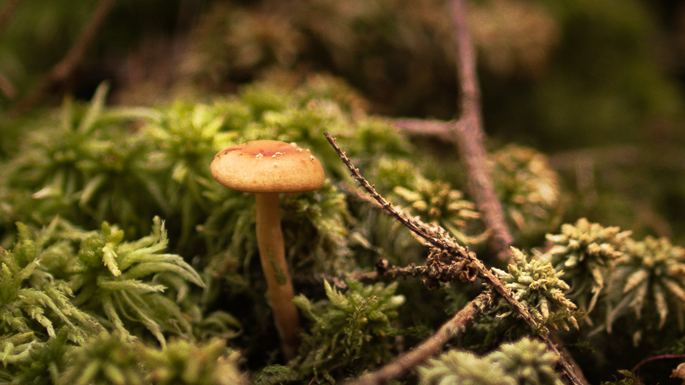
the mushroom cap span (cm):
2.8
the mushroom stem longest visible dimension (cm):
5.0
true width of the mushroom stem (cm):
0.7
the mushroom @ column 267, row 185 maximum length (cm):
5.7
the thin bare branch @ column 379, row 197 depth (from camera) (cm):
11.7
